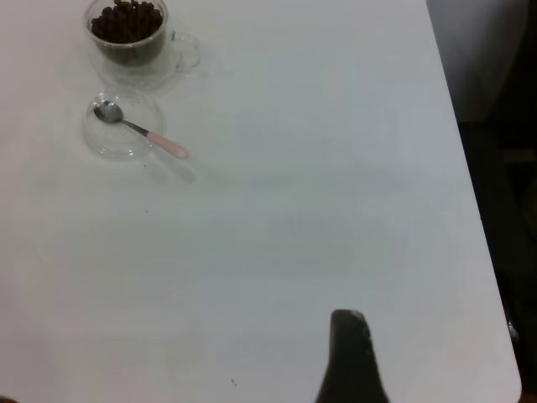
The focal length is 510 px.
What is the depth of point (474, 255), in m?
0.50
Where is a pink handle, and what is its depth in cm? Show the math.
Location: (166, 144)
Edge pixels: (147, 135), (188, 156)
Apparent size = √((188 − 147)² + (156 − 135)²) = 46 px
True size ≈ 5.0 cm
Depth = focal length × true size ÷ apparent size = 510 × 5.0 ÷ 46 = 55.4 cm
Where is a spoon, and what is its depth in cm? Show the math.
Location: (106, 111)
Edge pixels: (95, 106), (188, 152)
Apparent size = √((188 − 95)² + (152 − 106)²) = 104 px
True size ≈ 11.8 cm
Depth = focal length × true size ÷ apparent size = 510 × 11.8 ÷ 104 = 57.9 cm
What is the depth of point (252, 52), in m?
0.61
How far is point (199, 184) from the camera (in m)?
0.53
